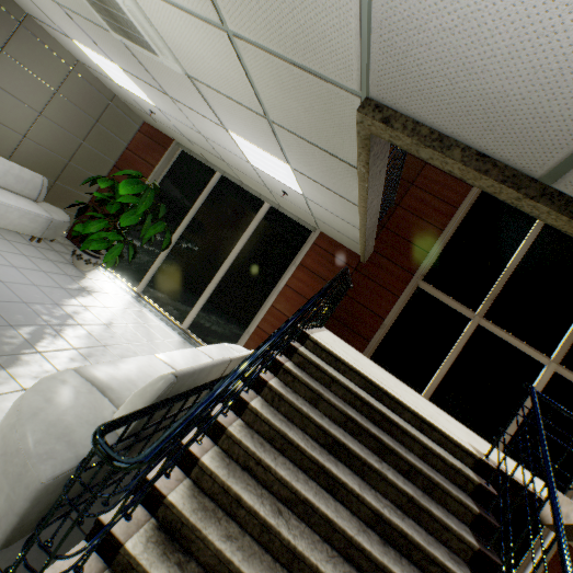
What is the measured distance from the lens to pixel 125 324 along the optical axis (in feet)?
19.5

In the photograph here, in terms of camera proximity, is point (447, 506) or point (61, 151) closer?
point (447, 506)

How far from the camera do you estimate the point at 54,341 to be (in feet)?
14.0

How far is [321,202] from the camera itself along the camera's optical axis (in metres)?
4.70

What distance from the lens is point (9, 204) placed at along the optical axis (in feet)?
19.2

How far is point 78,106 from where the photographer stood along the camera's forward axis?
6651mm

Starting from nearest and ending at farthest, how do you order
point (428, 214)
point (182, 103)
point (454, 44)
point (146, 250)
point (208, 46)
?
point (454, 44) < point (208, 46) < point (182, 103) < point (428, 214) < point (146, 250)

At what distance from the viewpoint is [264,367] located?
3.54 metres

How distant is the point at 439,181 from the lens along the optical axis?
6573 millimetres

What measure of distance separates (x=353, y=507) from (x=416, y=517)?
2.09 feet

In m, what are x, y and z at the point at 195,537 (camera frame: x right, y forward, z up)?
(-0.60, 2.44, -1.65)

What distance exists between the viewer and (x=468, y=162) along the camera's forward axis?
1.74 m

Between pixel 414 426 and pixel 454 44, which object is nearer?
pixel 454 44

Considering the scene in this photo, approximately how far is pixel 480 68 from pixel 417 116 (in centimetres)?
50

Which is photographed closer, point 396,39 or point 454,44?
point 454,44

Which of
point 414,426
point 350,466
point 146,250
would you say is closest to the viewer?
point 350,466

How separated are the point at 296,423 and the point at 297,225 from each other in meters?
4.58

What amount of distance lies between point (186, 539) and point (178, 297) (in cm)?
568

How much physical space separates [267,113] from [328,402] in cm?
289

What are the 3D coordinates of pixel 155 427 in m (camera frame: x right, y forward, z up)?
(-1.09, 3.00, -1.16)

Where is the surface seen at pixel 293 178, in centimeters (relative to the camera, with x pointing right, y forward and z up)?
(9, 445, 141)

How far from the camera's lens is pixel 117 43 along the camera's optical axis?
3749 mm

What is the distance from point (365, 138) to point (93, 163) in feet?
24.7
